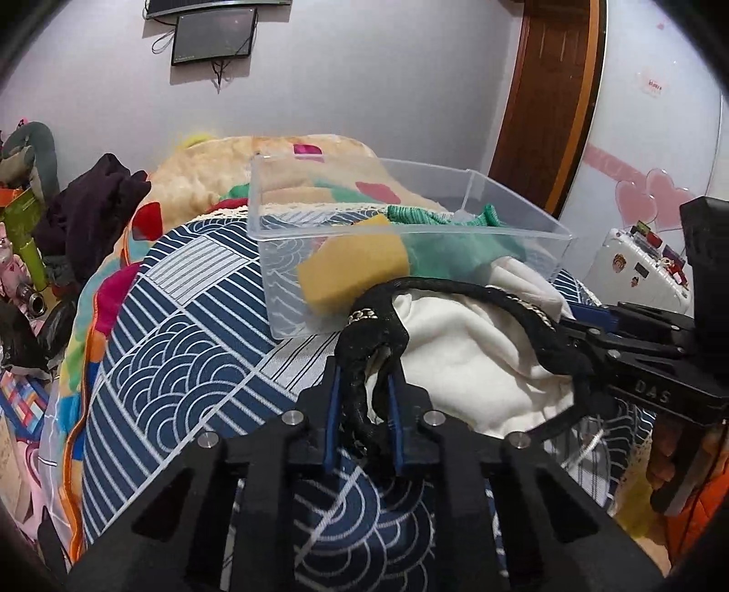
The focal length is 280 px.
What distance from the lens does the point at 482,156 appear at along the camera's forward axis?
2.00 m

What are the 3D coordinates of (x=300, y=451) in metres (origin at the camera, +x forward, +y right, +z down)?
(0.067, -0.018, 0.043)

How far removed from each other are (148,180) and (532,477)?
838 mm

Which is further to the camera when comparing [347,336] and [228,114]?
[228,114]

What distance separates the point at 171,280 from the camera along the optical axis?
0.18 metres

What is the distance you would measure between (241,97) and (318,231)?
57.12 inches

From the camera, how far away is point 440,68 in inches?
52.56

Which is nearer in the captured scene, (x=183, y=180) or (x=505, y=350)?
(x=505, y=350)

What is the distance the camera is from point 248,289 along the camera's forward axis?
0.18 metres

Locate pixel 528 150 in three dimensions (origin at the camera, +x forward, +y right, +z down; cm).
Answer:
(162.1, 120.8, -107.1)

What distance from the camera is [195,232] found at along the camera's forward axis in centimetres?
24.6

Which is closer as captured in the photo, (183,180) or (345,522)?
(345,522)

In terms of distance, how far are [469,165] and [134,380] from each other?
2397mm

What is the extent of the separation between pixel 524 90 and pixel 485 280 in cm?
227.7

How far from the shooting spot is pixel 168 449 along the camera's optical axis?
0.09 metres

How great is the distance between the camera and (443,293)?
0.14 metres

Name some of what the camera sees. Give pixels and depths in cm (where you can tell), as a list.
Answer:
- clear plastic bin (501,232)
- white suitcase (638,269)
- yellow sponge (356,269): 13.7 cm
- blue-and-white patterned cover (191,355): 13.5 cm

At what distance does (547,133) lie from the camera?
1424mm
